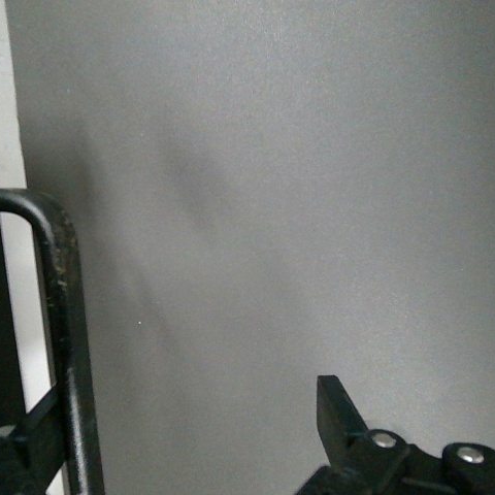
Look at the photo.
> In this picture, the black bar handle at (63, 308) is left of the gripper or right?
Left.
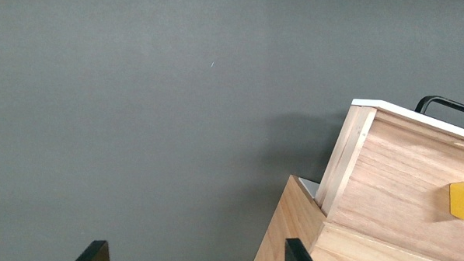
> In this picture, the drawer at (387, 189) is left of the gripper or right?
Right.
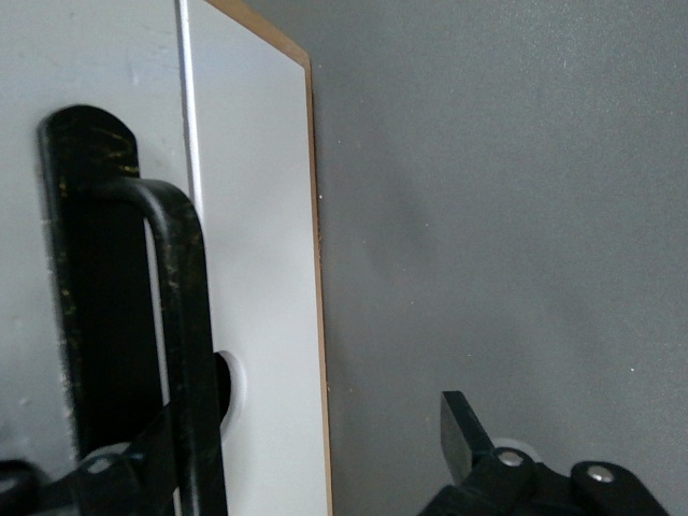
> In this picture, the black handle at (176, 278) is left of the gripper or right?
Left.
